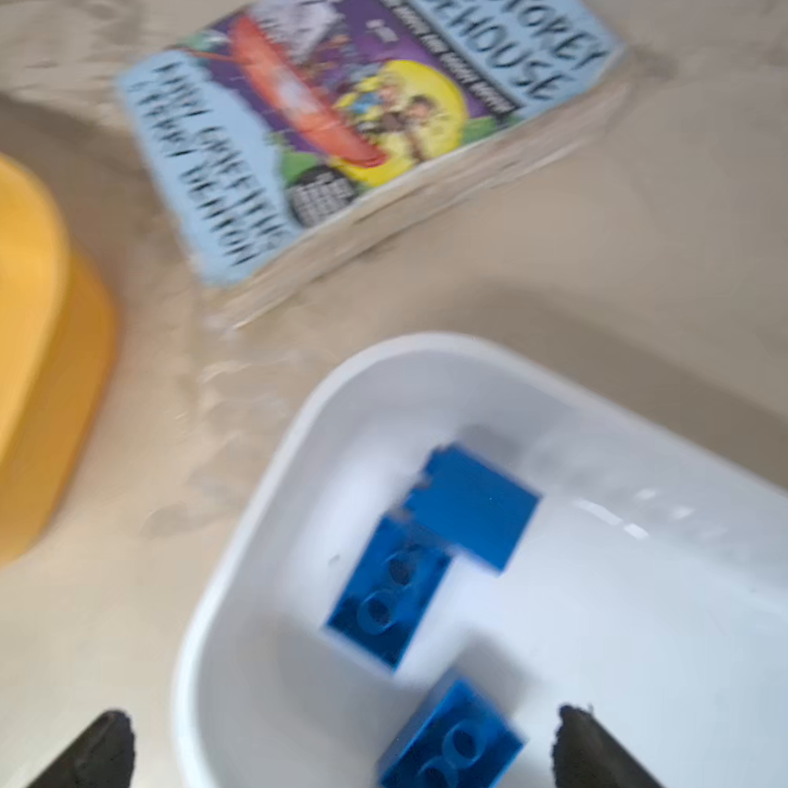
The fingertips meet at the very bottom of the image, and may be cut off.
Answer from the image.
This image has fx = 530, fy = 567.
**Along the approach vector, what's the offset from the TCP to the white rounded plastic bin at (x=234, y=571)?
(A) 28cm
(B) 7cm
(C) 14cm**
(B)

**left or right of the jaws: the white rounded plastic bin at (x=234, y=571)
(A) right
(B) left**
(B)

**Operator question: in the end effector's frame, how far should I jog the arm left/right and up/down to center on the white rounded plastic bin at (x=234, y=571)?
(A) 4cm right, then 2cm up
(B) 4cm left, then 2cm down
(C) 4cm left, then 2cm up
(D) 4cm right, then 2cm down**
(B)

